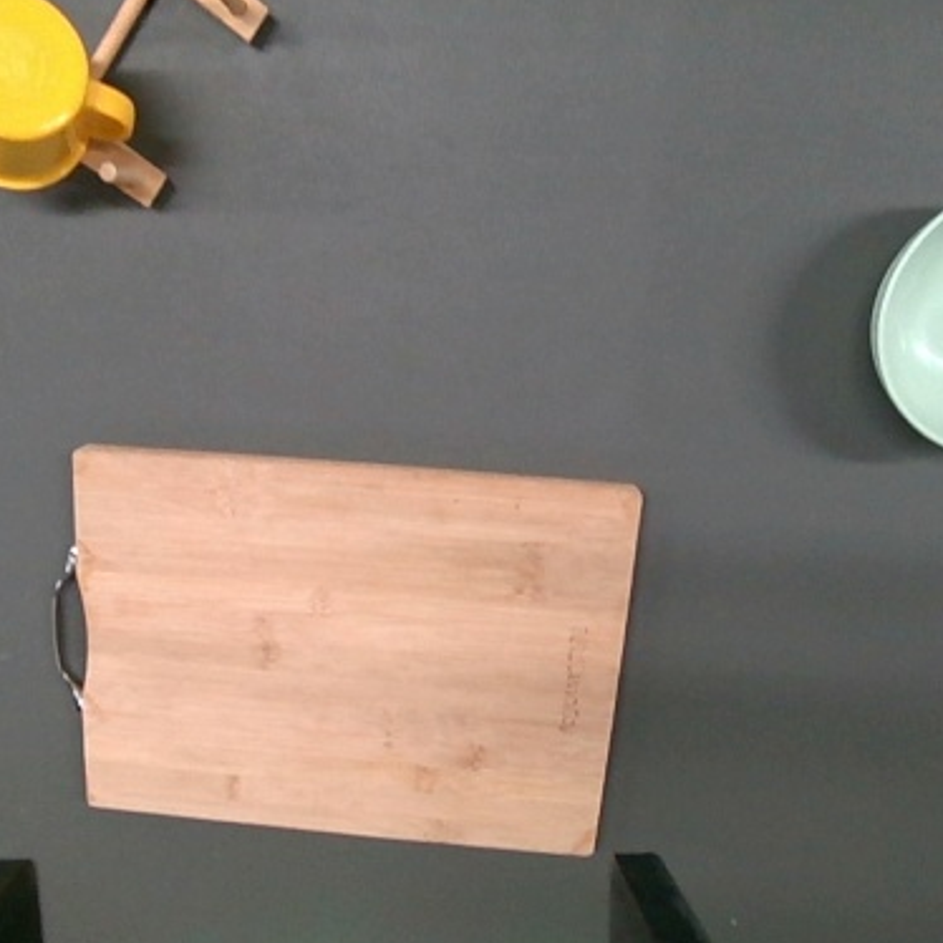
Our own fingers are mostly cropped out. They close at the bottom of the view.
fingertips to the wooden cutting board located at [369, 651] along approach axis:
0.422 m
